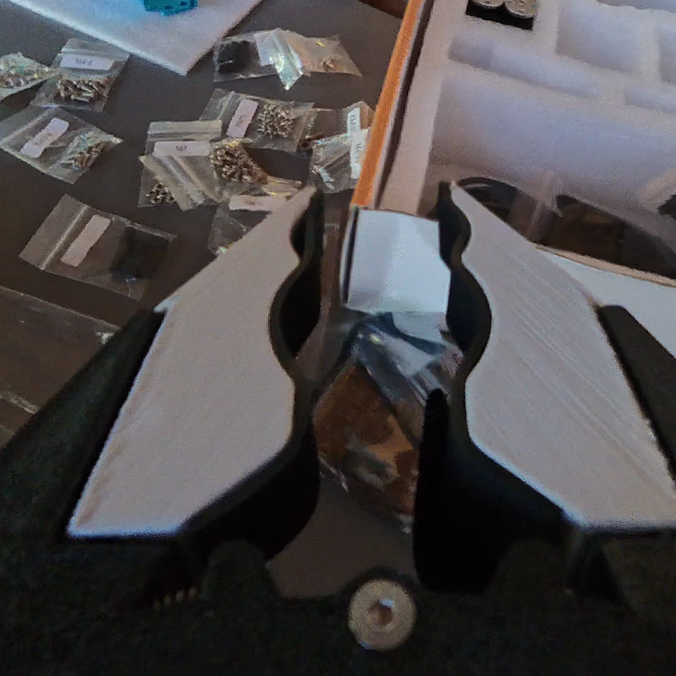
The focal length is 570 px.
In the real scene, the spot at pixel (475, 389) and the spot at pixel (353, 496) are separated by 0.17 m, point to point.
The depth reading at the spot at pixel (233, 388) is 0.08 m.
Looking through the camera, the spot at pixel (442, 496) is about 0.24 m away.
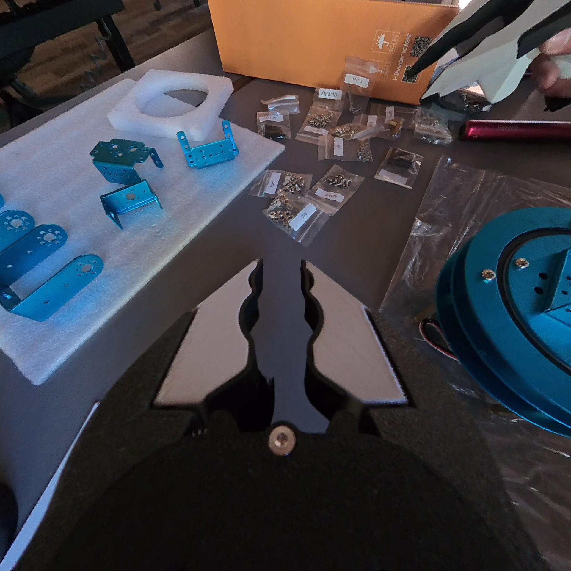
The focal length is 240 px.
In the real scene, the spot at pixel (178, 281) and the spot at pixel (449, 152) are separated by 0.32 m, point to point.
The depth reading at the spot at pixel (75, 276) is 0.19 m.
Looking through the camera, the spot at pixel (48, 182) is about 0.26 m away.
